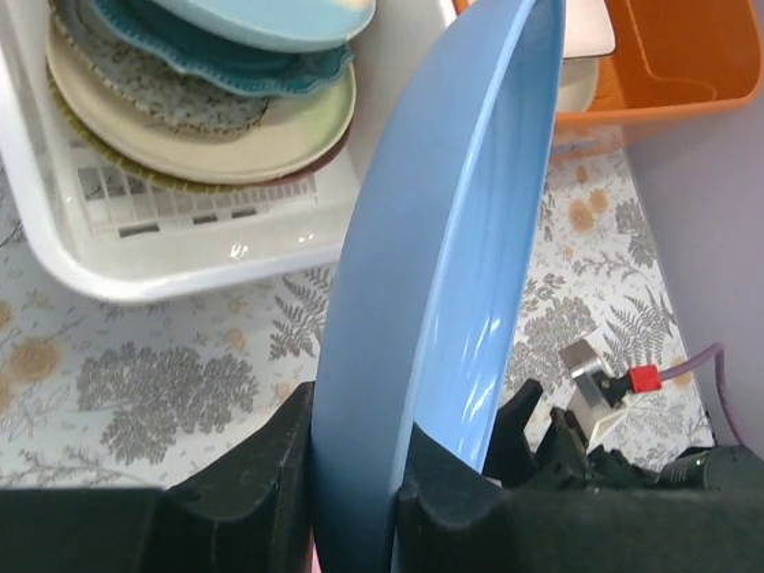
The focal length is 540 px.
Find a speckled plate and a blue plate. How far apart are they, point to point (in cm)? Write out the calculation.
Speckled plate: pixel (187, 103), depth ≈ 34.7 cm
Blue plate: pixel (239, 69), depth ≈ 32.6 cm
Gap across the image ≈ 4.0 cm
Depth gap = 34.7 - 32.6 = 2.1 cm
Distance = √(gap across the image² + depth gap²) = √(4.0² + 2.1²) = 4.5 cm
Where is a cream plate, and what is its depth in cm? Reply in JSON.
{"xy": [299, 129], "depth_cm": 37.4}
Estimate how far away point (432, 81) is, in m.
0.095
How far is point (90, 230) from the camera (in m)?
0.374
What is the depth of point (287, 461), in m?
0.090
